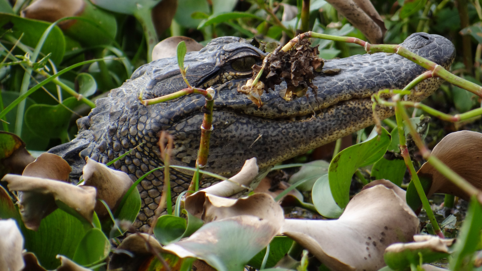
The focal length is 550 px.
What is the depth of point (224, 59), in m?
0.59
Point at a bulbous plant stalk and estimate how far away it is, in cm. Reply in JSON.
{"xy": [204, 109], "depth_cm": 45.1}
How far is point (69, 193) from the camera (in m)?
0.40
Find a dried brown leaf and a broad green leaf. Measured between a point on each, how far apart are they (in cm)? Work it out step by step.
Dried brown leaf: at (106, 184), depth ≈ 44.9 cm
Broad green leaf: at (353, 163), depth ≈ 48.8 cm
Difference in the image plane ≈ 21.1 cm
Depth difference = 48.8 - 44.9 = 3.9 cm
Total distance = √(difference in the image plane² + depth difference²) = √(21.1² + 3.9²) = 21.5 cm
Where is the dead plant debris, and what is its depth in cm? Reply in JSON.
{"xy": [286, 71], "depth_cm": 49.4}
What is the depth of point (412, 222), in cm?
41.2
